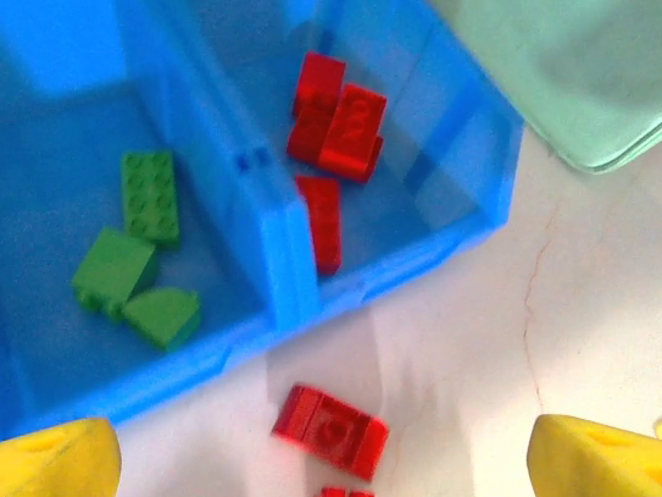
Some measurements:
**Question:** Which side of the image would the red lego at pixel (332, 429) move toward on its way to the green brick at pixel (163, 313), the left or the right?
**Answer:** Left

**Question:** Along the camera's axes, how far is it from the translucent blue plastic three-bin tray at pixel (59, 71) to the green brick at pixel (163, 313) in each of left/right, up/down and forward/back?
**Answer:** Right 8.4 centimeters; down 15.1 centimeters; back 4.9 centimeters

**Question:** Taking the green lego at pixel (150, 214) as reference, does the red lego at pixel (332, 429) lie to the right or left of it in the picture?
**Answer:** Right

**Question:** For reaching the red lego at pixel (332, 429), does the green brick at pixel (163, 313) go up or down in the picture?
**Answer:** Down

